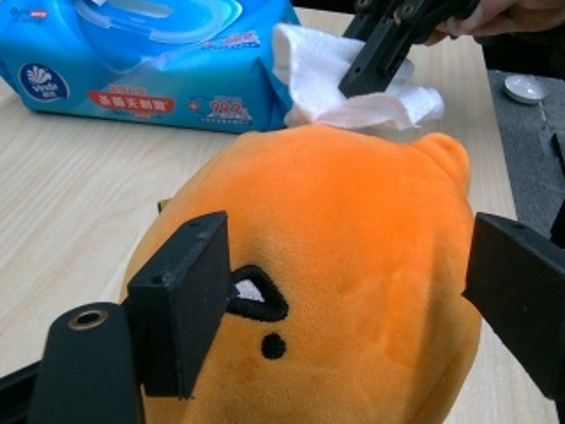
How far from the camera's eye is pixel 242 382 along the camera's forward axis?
9.2cm

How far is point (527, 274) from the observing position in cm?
7.3

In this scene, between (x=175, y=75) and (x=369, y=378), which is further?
(x=175, y=75)

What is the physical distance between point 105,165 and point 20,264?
8.2cm

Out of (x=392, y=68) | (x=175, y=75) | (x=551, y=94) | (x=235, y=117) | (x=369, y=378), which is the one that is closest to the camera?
(x=369, y=378)

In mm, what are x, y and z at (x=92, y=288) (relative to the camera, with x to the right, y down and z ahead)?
(-100, 41, 212)

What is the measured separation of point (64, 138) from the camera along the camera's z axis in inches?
11.50

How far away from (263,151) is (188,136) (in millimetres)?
193

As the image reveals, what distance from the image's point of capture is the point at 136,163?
27.4 centimetres

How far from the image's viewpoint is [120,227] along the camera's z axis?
238mm

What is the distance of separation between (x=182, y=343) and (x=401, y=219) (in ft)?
0.213

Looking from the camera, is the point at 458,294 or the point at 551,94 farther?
the point at 551,94

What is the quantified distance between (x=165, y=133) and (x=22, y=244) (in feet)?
0.384

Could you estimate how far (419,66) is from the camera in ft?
1.177

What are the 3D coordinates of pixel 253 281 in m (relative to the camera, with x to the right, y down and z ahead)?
(-0.007, 0.017, 0.095)

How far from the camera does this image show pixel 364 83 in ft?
0.613

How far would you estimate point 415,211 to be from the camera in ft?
0.351
